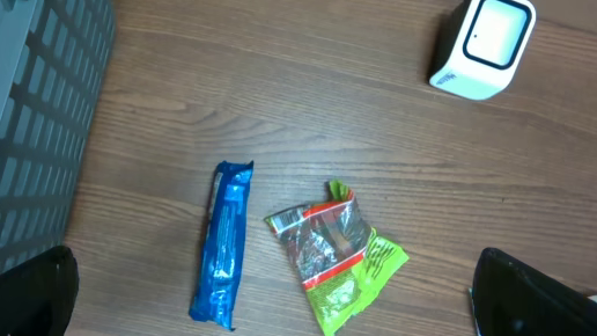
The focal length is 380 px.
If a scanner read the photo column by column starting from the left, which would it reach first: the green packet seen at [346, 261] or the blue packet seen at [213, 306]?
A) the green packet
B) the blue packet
B
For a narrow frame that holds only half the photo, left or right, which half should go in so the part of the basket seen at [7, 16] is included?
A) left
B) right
A
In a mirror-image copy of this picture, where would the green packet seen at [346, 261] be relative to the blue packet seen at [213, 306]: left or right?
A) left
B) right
A
